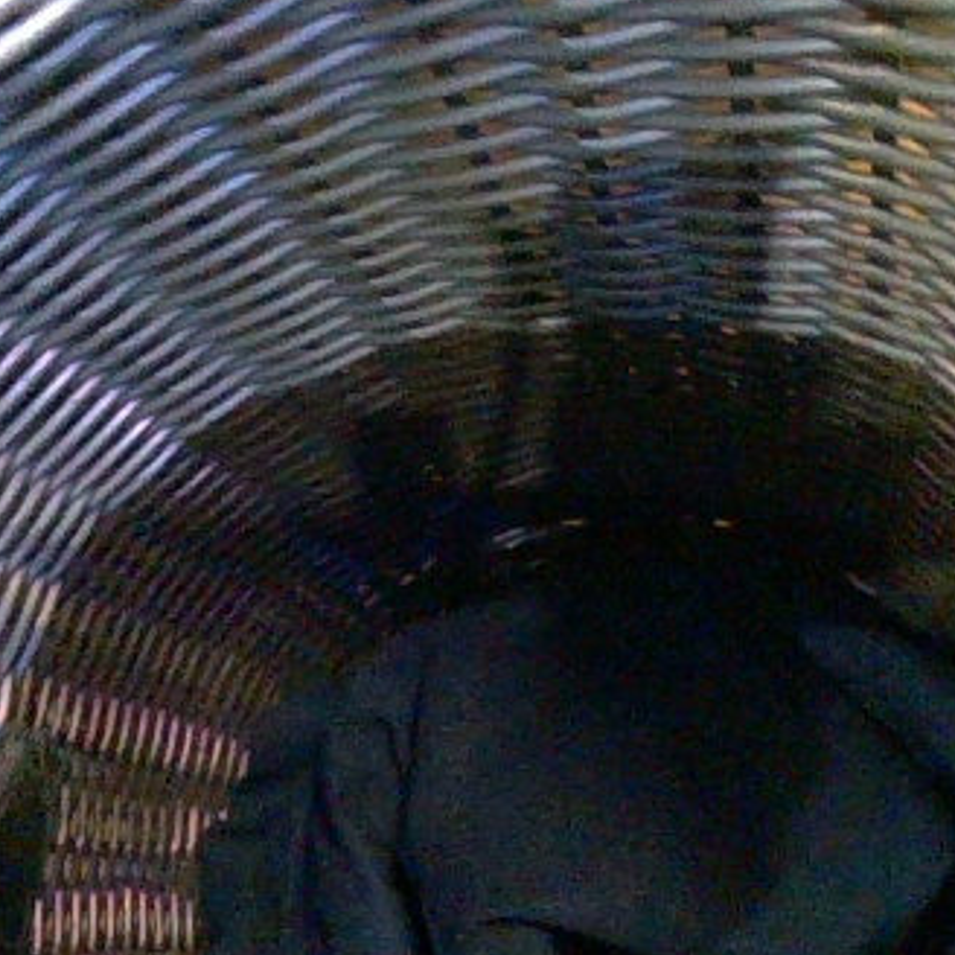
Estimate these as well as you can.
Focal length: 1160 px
What direction, left or right, puts the gripper in line with the dark navy clothes near x=601, y=906?
right
What direction, left or right, puts the gripper in line with the woven wicker basket near x=50, y=295?
left
Give the along-axis distance from the fingertip plane to the woven wicker basket near x=50, y=295.
183 millimetres
tcp to the dark navy clothes near x=601, y=906 along the approach axis, how far
126 millimetres
Does the hand have to go higher or lower in its camera image to point at the dark navy clothes near x=601, y=906?
down
